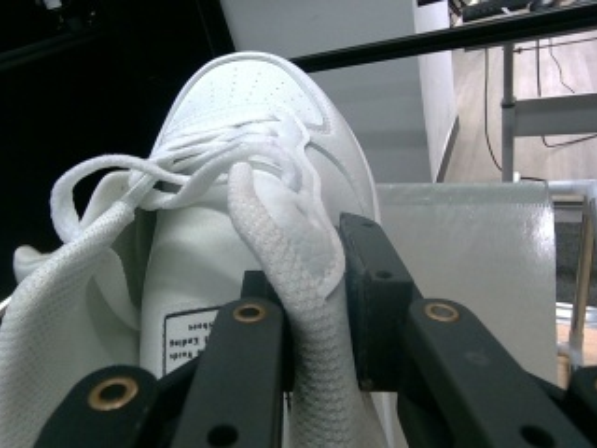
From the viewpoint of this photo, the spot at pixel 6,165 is 105 cm away.
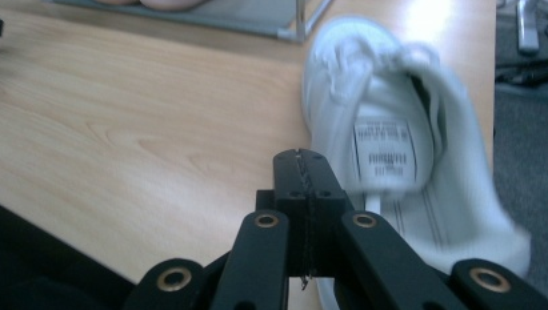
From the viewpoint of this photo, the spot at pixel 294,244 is 8 cm away.
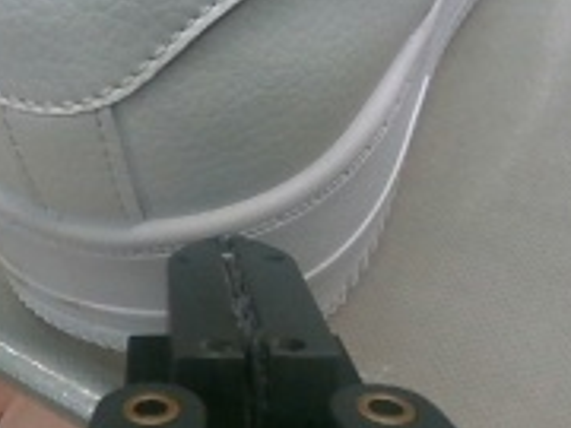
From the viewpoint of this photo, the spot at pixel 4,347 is 12 cm away.
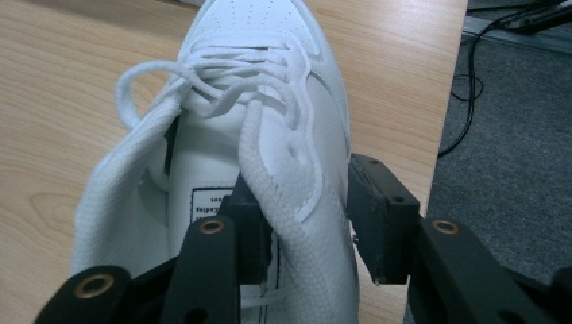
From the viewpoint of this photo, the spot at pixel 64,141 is 21 cm away.
